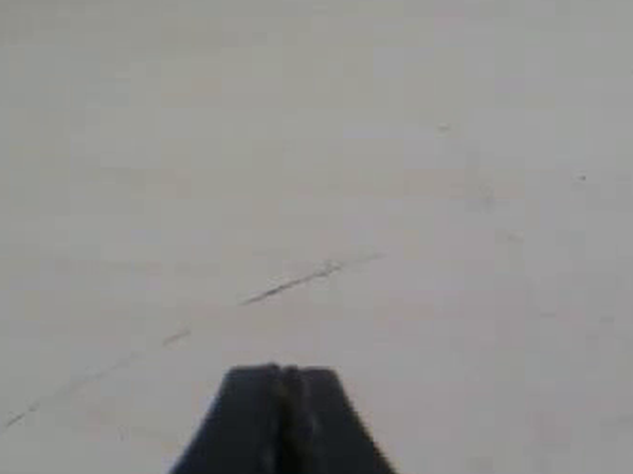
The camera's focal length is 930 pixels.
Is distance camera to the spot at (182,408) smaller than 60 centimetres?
yes
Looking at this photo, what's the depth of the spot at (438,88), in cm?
about 52.0 centimetres
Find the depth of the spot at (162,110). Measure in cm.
about 48.9 centimetres
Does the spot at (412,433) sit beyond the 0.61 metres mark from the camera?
no
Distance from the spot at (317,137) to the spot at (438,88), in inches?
about 3.4 inches
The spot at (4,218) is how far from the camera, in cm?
about 41.5 centimetres
